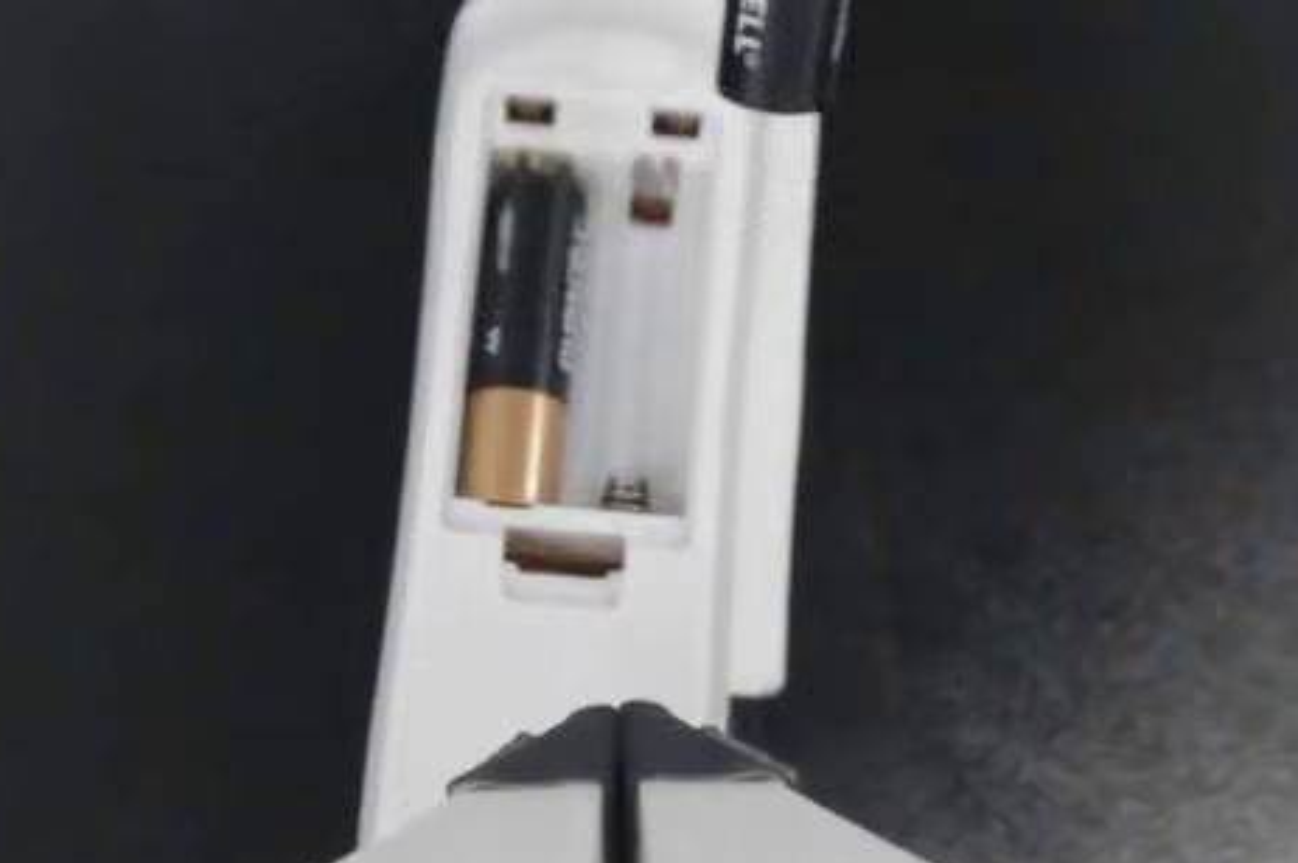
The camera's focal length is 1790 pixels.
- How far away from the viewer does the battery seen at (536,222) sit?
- Seen from the camera, the battery seen at (536,222) lies at a depth of 23.3 centimetres.
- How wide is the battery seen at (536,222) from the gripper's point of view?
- Measured across, the battery seen at (536,222) comes to 1.3 centimetres.
